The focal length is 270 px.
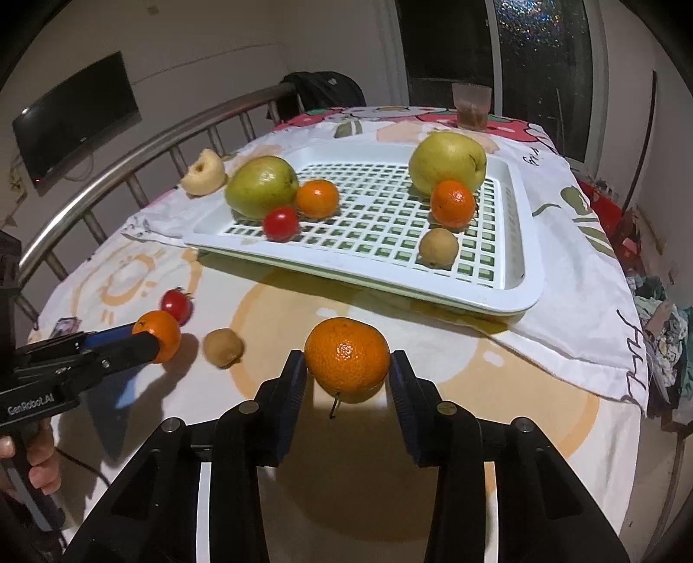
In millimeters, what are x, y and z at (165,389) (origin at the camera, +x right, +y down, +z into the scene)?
(-133, 75, 155)

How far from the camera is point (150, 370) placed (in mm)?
168

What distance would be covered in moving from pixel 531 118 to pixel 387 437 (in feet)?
6.950

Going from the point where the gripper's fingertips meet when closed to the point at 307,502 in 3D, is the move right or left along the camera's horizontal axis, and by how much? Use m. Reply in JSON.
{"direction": "left", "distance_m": 0.019}

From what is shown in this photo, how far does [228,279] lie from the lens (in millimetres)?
230

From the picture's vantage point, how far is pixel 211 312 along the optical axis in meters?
0.204

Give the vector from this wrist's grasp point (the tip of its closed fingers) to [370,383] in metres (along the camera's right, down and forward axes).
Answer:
(0.010, 0.003, -0.023)

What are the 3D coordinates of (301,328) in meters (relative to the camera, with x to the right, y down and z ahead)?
(-0.029, 0.026, 0.176)

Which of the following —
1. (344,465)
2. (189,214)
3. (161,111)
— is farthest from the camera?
(161,111)

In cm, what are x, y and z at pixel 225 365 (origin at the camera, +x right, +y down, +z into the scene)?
(-8.2, 5.3, 16.6)

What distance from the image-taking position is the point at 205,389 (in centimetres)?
15.4

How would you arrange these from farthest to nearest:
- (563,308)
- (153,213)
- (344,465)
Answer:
(153,213)
(563,308)
(344,465)

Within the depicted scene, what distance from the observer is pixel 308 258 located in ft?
0.536

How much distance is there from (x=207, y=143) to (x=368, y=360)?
1.947 meters

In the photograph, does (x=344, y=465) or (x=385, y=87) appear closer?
(x=344, y=465)

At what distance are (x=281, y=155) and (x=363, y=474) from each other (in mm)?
483

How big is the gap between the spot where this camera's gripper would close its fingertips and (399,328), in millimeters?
50

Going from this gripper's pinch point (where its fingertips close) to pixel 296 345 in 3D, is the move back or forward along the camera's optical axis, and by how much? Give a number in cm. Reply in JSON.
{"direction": "forward", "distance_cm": 3.8}

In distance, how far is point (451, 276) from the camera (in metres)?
0.171

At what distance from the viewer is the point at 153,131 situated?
1.103 metres

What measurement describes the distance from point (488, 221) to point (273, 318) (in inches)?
7.78

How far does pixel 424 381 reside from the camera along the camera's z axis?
0.303 ft

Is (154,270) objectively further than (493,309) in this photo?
Yes

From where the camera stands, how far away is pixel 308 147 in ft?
1.203

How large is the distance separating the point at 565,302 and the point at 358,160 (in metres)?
0.308

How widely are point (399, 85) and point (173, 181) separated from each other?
1.773 m

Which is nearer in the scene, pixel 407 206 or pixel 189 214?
pixel 407 206
